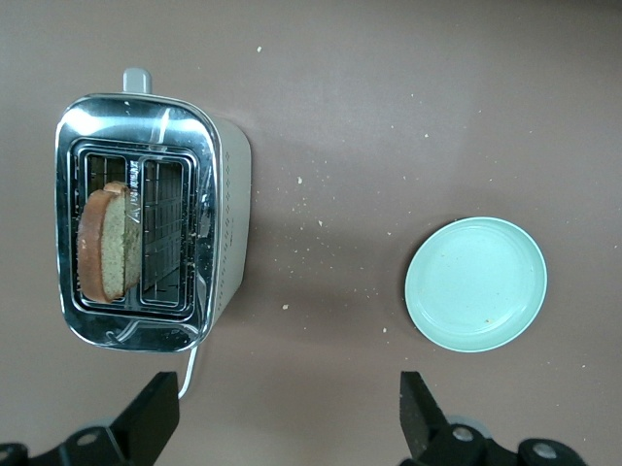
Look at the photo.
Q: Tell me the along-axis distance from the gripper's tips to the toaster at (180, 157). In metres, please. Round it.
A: about 0.18 m
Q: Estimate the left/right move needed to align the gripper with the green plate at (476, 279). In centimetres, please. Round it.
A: right 24 cm
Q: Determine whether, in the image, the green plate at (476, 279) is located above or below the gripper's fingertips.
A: above
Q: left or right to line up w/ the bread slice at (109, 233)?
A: left
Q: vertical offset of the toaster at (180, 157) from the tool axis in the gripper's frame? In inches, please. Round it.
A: up 5 in
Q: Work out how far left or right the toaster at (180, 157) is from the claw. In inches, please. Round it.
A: left 4 in
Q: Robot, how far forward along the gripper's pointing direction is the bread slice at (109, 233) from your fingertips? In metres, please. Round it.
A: about 0.16 m
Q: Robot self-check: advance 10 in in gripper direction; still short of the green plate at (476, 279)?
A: yes
